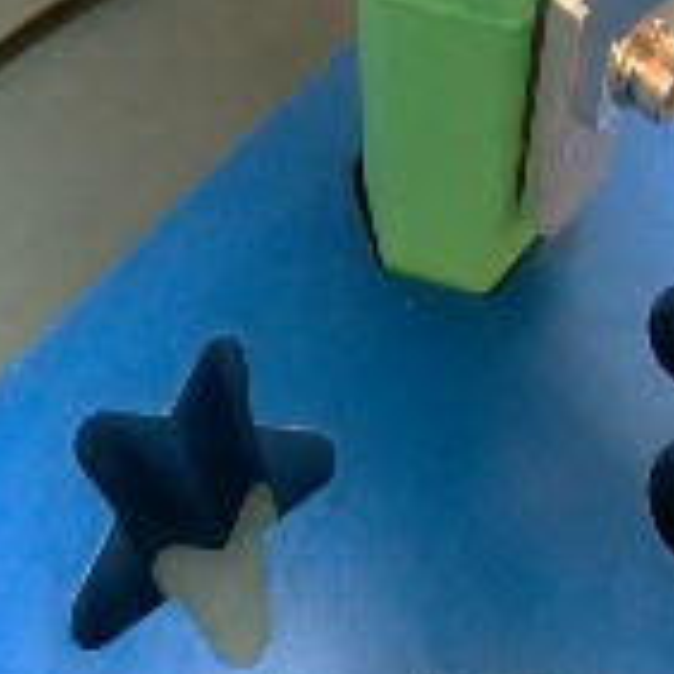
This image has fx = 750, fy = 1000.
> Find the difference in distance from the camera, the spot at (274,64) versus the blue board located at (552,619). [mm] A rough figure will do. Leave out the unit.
132
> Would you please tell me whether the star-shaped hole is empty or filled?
The star-shaped hole is empty.
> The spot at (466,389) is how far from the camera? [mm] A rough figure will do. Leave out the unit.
139
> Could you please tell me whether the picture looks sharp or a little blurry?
The picture looks a little blurry and low in resolution.
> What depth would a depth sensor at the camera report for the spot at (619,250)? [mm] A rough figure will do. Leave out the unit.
149
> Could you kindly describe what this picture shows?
A green block sits at a hole in a blue board with a star-shaped cutout, next to a flat greyish piece and a shiny metal part at the upper right.
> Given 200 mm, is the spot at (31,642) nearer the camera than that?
yes
